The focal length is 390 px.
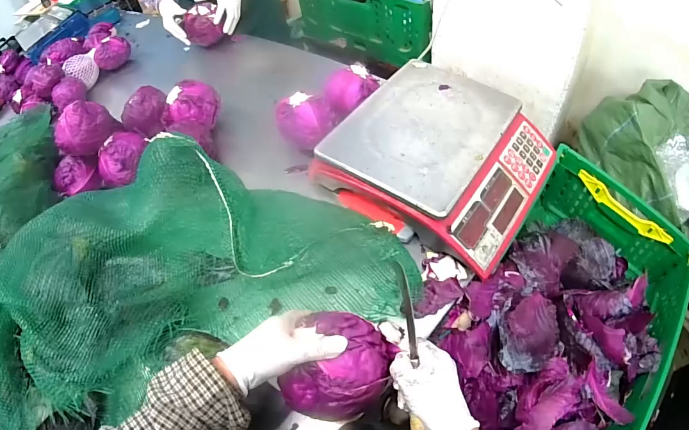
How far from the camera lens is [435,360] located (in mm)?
377

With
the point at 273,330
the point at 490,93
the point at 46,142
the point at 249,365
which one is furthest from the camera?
the point at 46,142

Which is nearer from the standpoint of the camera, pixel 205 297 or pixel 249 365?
pixel 249 365

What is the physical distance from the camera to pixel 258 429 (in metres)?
0.464

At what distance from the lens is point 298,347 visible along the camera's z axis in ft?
1.217

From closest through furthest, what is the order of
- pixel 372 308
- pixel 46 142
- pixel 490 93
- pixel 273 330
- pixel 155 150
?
pixel 273 330 < pixel 155 150 < pixel 372 308 < pixel 490 93 < pixel 46 142

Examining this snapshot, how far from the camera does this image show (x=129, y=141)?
68.6 centimetres

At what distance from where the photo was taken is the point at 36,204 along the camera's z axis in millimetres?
530

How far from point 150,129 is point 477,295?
70.6 centimetres

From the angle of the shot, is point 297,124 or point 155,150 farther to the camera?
point 297,124

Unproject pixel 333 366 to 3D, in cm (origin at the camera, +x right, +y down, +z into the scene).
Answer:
(-1.0, 15.1, 37.2)

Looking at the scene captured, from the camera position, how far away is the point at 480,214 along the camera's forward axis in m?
0.535

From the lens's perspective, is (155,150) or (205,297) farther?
(205,297)

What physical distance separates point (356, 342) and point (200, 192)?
0.925 ft

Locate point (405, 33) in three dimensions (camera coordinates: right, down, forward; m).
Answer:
(0.223, -0.644, 1.273)

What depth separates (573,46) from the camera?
935 millimetres

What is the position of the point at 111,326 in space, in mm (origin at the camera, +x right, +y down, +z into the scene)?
(-288, 131, 408)

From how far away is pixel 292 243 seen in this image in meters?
0.545

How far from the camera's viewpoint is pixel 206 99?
0.728m

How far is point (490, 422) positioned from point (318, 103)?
57.7 cm

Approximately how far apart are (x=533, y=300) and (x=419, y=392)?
273 mm

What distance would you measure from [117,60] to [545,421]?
1.399 metres

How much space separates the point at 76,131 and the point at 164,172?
333mm
